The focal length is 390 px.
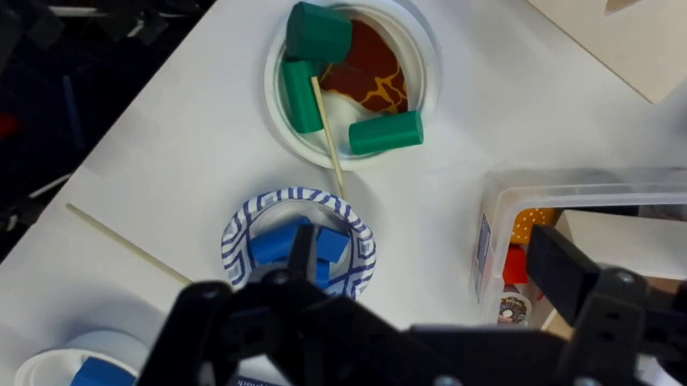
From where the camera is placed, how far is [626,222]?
333 millimetres

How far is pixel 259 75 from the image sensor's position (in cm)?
34.3

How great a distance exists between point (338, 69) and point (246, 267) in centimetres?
21.3

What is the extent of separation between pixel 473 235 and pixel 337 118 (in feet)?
0.616

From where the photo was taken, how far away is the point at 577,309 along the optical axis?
0.418 ft

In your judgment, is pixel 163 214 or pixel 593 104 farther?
pixel 163 214

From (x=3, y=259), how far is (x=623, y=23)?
58.5 centimetres

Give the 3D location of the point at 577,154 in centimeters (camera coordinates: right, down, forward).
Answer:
(21.9, -3.9, 37.4)

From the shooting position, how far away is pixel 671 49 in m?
0.203

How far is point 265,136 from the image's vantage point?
0.365 meters

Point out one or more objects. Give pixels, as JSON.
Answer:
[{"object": "clear plastic container", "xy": [497, 257]}]

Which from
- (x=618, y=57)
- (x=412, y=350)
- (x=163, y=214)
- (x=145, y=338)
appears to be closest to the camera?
(x=412, y=350)

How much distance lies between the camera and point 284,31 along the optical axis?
0.319m

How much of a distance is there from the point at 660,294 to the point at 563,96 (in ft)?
0.922

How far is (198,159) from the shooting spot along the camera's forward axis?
0.375 m

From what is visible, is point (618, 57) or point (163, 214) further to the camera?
point (163, 214)

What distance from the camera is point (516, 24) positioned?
0.327 m

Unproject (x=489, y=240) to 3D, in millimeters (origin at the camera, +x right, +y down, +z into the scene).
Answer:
(128, 41, 352)
